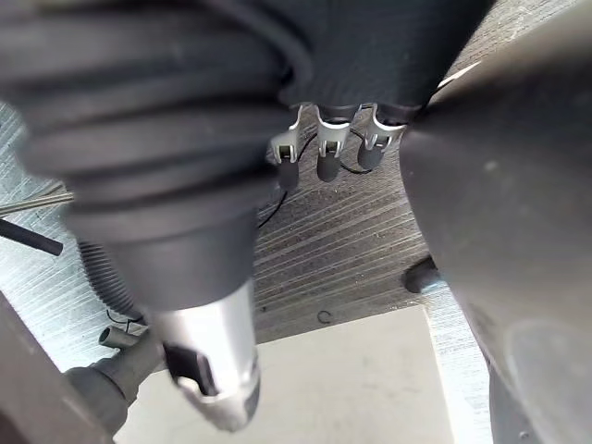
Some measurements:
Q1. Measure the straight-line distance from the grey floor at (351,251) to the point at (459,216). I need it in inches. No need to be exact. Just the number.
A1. 23

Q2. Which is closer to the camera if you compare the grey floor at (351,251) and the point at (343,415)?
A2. point at (343,415)

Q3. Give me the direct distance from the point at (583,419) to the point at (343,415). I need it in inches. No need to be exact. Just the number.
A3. 20

